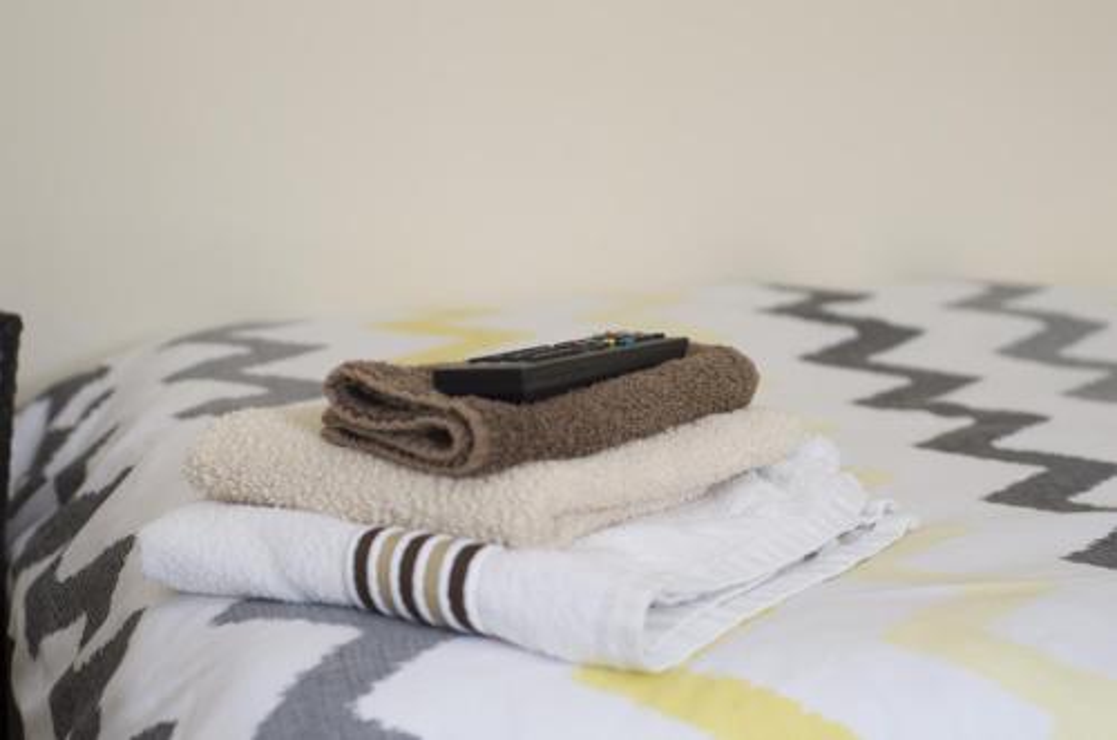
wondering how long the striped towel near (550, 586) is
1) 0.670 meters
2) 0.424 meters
2
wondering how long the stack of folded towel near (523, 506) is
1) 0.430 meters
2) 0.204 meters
1
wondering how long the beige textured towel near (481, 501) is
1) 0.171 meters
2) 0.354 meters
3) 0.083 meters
2
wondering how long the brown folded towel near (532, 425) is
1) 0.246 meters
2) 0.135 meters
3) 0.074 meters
1
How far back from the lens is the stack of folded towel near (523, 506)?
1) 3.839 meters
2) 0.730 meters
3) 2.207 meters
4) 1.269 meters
4
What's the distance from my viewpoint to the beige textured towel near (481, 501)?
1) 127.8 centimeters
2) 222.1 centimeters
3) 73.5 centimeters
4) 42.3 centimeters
1
